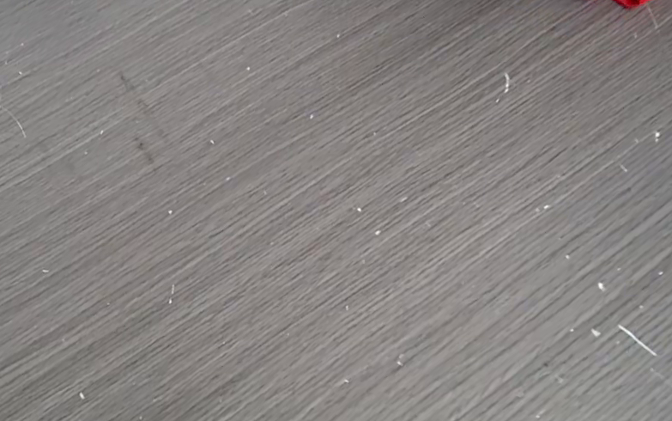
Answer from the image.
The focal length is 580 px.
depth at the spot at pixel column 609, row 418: 25.7 centimetres
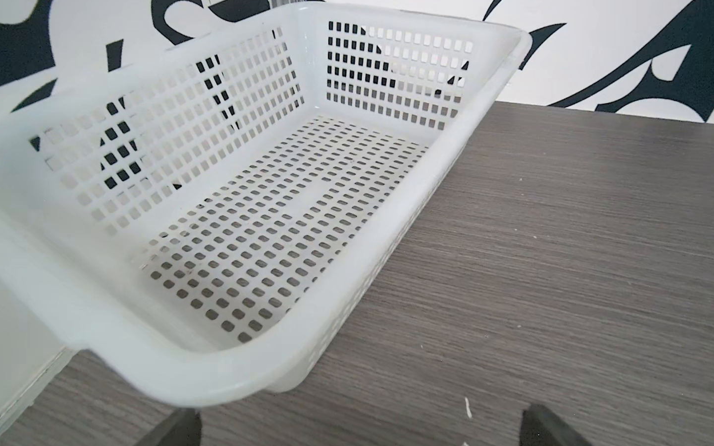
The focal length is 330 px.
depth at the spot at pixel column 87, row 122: 23.5 centimetres
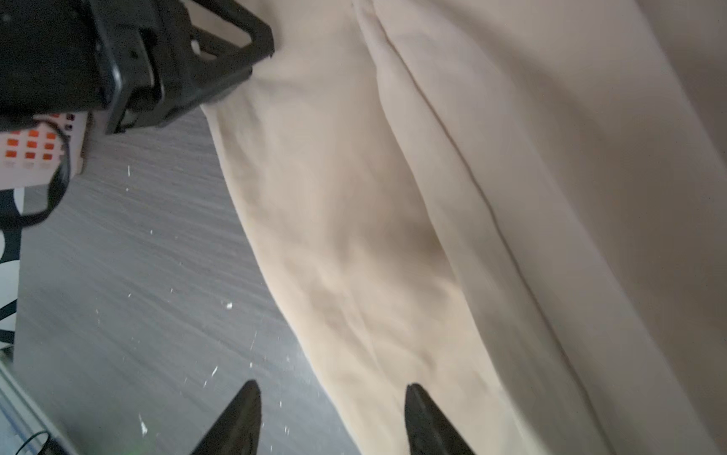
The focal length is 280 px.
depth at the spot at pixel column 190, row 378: 23.5 centimetres
